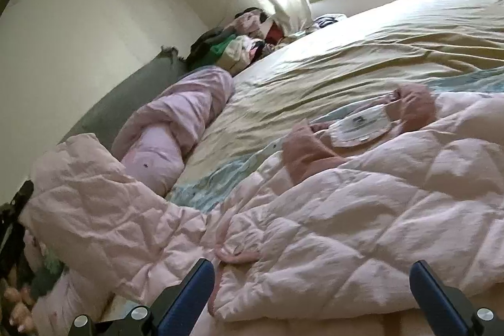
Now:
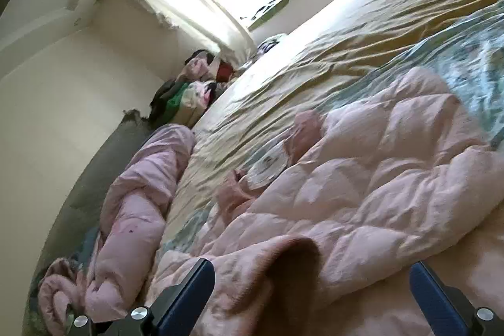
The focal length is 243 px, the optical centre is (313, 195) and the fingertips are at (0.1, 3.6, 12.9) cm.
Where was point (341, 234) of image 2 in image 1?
[495, 218]
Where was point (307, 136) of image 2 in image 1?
[425, 107]
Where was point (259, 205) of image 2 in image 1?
[371, 162]
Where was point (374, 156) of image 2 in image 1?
out of view
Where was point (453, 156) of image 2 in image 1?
out of view
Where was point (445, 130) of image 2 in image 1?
out of view
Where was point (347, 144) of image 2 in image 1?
[493, 128]
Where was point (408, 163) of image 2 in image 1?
out of view
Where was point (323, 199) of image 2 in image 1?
[471, 176]
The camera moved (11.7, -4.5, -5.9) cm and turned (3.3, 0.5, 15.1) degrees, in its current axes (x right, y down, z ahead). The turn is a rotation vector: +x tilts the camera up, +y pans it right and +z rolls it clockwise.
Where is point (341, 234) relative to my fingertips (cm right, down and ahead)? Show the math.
Same point in image 1: (495, 218)
Lens distortion: too large to triangulate
Depth by eye ≈ 20.8 cm
Right of the camera = (x - centre x) * depth / focal length = (341 - 313) * 20.8 / 243 = 2.4 cm
Down from the camera = (y - centre y) * depth / focal length = (234 - 195) * 20.8 / 243 = 3.3 cm
Offset = (right, down, depth) - fingertips = (2.4, 3.3, 20.8) - (0.1, 3.6, 12.9) = (2.3, -0.3, 7.9) cm
Between the fingers? no
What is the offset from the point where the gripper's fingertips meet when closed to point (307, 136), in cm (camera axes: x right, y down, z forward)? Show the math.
Same point in image 1: (425, 107)
Lens distortion: too large to triangulate
Depth by eye ≈ 34.4 cm
Right of the camera ≈ -0.8 cm
Down from the camera ≈ -8.5 cm
Offset = (right, down, depth) - fingertips = (-0.8, -8.5, 34.4) - (0.1, 3.6, 12.9) = (-0.9, -12.1, 21.5) cm
Between the fingers? no
